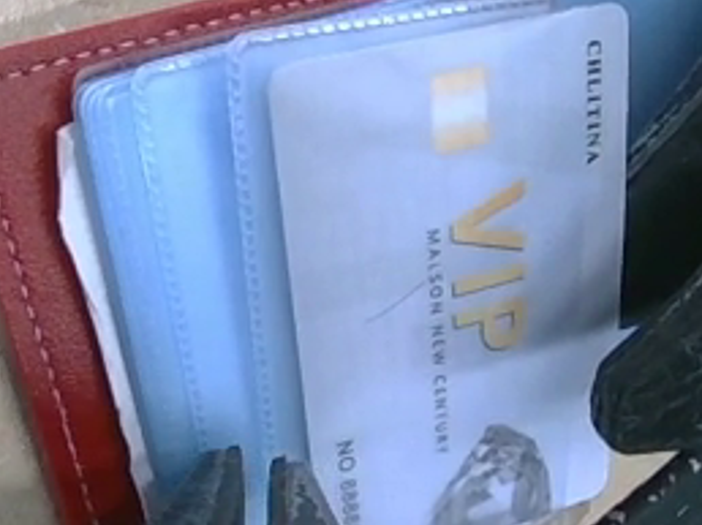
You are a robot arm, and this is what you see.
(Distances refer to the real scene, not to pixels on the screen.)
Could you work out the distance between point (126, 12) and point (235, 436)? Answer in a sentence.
Measured in 3D, the distance from point (126, 12) to point (235, 436) is 5.9 cm.

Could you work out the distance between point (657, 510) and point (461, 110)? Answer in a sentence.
Measured in 3D, the distance from point (657, 510) to point (461, 110) is 13.0 cm.

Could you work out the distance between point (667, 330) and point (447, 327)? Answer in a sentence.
Measured in 3D, the distance from point (667, 330) to point (447, 327) is 3.2 cm.

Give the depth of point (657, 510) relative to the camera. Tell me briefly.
Point (657, 510) is at a depth of 23.7 cm.

